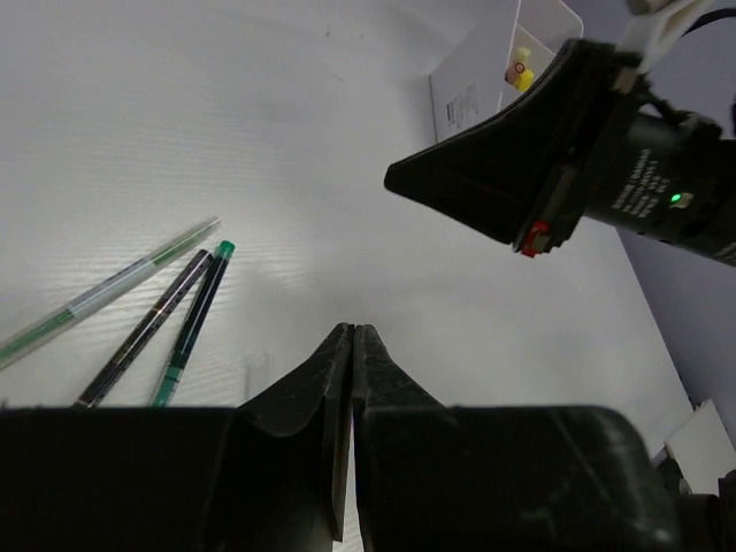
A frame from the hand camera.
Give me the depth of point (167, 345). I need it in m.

Around 0.250 m

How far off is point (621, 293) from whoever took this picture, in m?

Around 0.613 m

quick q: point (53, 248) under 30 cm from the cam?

Yes

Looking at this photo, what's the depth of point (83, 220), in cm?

Around 24.5 cm

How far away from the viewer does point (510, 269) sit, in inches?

Around 18.6 in

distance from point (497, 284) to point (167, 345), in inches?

Around 12.4 in

